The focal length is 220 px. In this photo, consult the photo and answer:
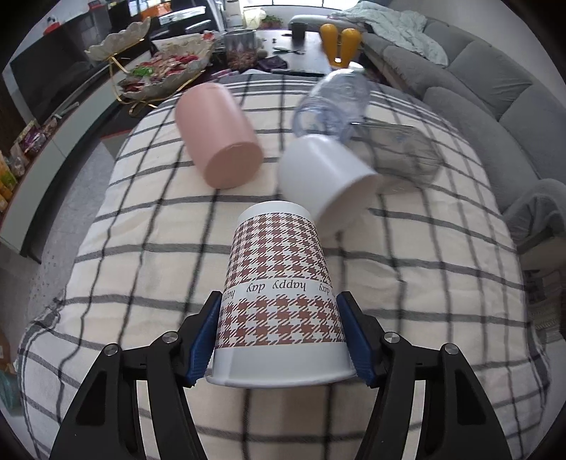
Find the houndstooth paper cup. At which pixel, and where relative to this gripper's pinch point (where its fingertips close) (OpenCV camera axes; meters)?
(279, 297), offset (0.000, -0.012, -0.047)

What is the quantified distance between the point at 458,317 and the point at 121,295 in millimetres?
319

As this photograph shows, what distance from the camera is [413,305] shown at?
156 millimetres

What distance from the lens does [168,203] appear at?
7.83 inches

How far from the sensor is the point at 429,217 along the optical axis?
19.5 centimetres

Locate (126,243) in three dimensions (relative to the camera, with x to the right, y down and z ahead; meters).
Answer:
(-0.156, 0.003, 0.180)

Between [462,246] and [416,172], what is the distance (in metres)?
0.10

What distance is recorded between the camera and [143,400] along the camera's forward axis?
11.5cm

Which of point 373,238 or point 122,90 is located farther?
point 122,90

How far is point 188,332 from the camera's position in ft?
0.25

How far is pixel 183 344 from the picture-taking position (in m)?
0.07

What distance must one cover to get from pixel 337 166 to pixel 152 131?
0.28 meters

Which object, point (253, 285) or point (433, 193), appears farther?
point (433, 193)

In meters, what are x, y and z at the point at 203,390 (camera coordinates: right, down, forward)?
(-0.058, 0.113, 0.128)

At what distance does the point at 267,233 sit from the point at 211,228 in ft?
0.32

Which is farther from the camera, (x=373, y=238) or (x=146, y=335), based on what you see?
(x=373, y=238)

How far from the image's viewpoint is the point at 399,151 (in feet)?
0.60

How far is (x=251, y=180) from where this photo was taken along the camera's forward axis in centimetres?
21.1
